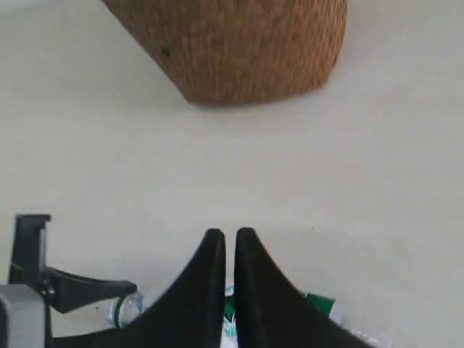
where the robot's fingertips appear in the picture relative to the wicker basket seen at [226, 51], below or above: below
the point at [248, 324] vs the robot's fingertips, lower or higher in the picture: lower
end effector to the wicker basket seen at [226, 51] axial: 20.2 cm
